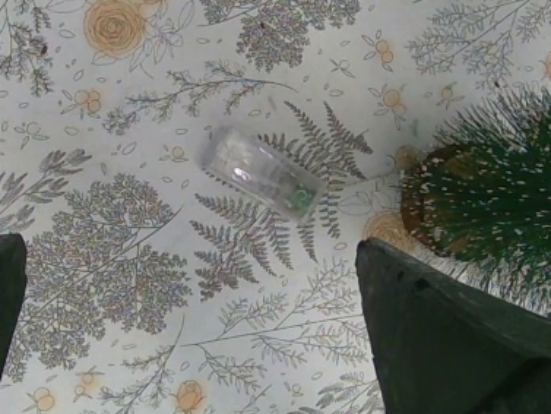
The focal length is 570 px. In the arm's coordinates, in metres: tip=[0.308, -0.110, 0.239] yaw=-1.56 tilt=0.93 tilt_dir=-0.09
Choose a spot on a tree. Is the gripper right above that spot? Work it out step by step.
Tree: pixel (538, 187)
Where the gripper would land: (141, 224)
Error right in the image ≈ 0.148 m
Error up in the image ≈ 0.020 m
Image right, in the arm's axes = (cos(yaw), sin(yaw)) = (cos(-1.56), sin(-1.56)) = (0.011, -1.000)
Image up, in the arm's axes = (-sin(yaw), cos(yaw)) = (1.000, 0.011)
Move = error right × image right + error up × image up = 0.148 × (0.011, -1.000) + 0.020 × (1.000, 0.011) = (0.022, -0.148) m
New position = tip + move = (0.308, -0.110) + (0.022, -0.148) = (0.330, -0.258) m
Length of the move = √(0.022² + (-0.148)²) = 0.150 m
Lined up (within 0.02 m)? 0.150 ≥ 0.02, so no
